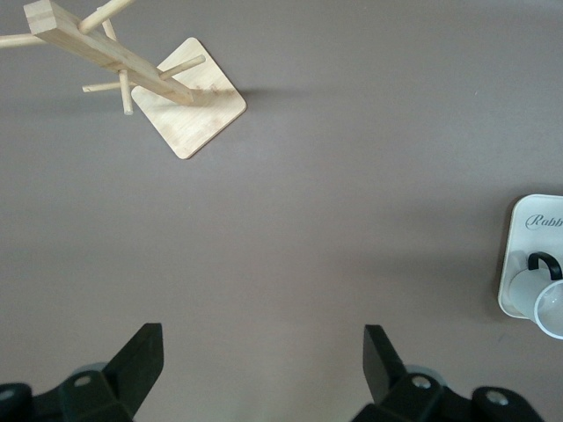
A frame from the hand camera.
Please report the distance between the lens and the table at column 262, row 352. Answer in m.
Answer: Close to 0.669 metres.
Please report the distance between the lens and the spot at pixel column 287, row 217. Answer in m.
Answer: Close to 0.632 metres.
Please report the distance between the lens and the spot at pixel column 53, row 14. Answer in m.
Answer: Close to 0.293 metres.
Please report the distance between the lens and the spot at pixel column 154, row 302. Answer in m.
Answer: Close to 0.680 metres.
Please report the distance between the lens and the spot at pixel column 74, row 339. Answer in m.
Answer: Close to 0.709 metres.
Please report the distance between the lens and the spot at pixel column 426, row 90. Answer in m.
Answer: Close to 0.582 metres.
